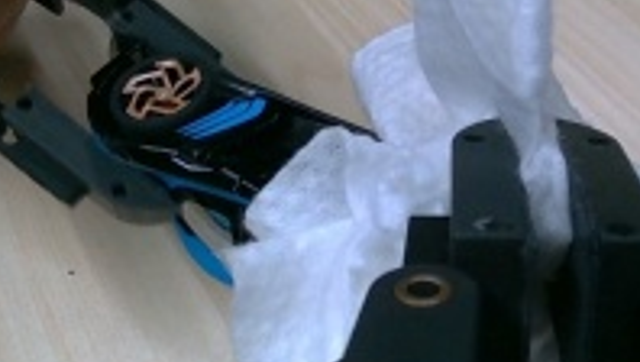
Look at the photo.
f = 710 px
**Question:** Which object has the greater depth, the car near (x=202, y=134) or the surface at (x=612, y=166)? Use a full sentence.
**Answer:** Between the car near (x=202, y=134) and the surface at (x=612, y=166), the more distant from the lens is the car near (x=202, y=134).

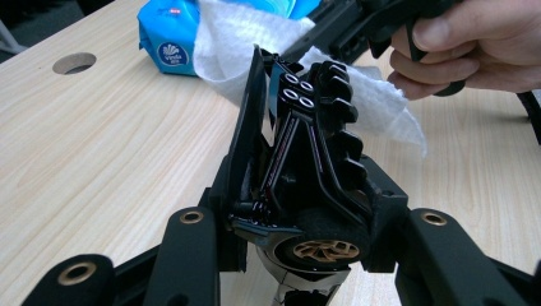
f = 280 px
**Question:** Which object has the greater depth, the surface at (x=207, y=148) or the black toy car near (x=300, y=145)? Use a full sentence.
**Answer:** Between the surface at (x=207, y=148) and the black toy car near (x=300, y=145), the more distant from the lens is the surface at (x=207, y=148).

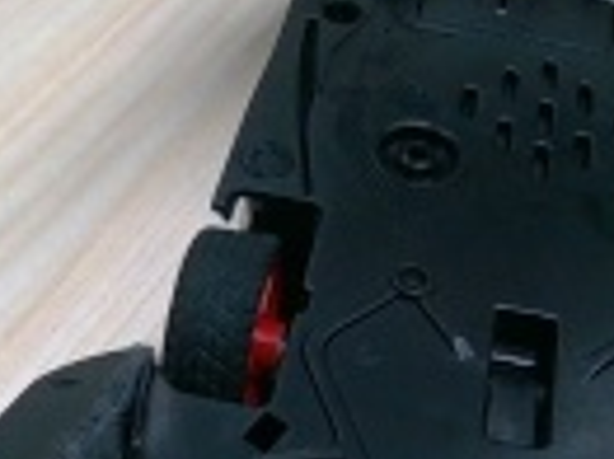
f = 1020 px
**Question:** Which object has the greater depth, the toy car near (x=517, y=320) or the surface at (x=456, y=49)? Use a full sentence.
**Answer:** Between the toy car near (x=517, y=320) and the surface at (x=456, y=49), the more distant from the lens is the surface at (x=456, y=49).

